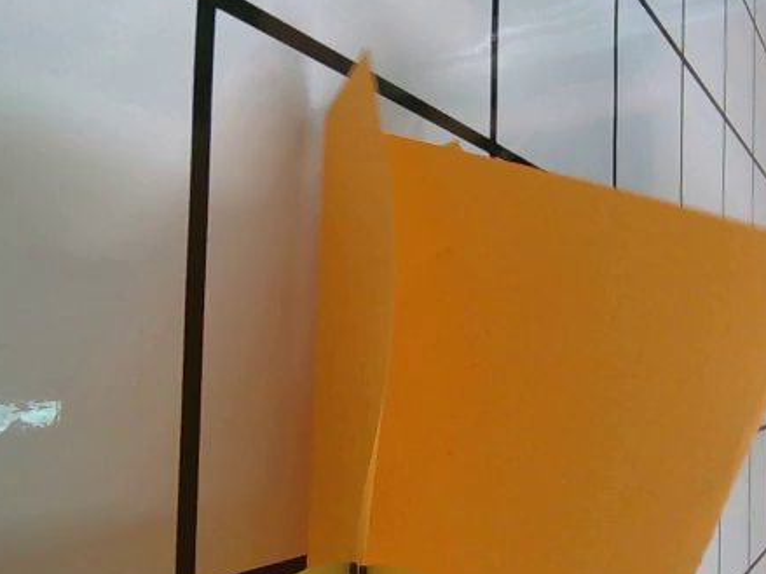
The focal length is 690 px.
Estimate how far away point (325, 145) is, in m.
0.14
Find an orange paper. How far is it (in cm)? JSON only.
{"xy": [580, 353], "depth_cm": 10.7}
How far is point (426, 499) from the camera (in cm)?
11.6
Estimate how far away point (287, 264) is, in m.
0.13
